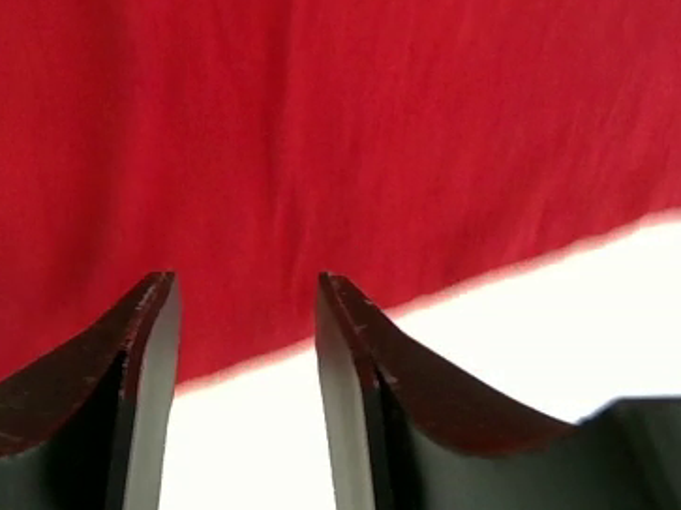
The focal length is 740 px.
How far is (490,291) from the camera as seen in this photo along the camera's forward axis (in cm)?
31.7

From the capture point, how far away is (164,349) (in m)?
0.134

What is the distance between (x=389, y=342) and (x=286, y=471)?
0.734ft

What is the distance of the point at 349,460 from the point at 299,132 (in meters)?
0.123

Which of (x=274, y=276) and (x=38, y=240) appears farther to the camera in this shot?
(x=274, y=276)

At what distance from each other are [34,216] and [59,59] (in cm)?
4.2

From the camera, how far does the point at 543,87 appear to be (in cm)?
26.1

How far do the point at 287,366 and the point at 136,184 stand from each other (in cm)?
10.5

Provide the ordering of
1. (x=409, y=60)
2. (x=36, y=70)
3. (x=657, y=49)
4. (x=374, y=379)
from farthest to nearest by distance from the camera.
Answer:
(x=657, y=49)
(x=409, y=60)
(x=36, y=70)
(x=374, y=379)

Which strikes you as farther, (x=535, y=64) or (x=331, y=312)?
(x=535, y=64)

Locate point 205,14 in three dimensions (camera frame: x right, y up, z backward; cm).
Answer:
(-3.3, 5.9, -17.3)

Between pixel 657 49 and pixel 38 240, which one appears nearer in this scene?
pixel 38 240

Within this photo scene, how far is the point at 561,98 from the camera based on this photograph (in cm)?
27.0

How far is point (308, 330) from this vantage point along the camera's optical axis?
0.265 metres

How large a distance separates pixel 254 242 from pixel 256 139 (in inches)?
1.43

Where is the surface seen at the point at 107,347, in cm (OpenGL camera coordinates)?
(-3.2, -1.3, -9.9)

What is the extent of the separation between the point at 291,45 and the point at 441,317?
0.150 meters

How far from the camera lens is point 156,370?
0.398ft

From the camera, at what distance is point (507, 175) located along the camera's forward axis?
277 millimetres

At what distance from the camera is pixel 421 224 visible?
0.265 m

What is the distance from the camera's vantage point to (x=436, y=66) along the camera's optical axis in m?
0.227

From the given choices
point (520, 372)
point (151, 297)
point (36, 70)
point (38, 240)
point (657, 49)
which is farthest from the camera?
point (520, 372)

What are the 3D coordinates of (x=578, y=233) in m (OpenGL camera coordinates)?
(0.100, 0.010, -0.328)
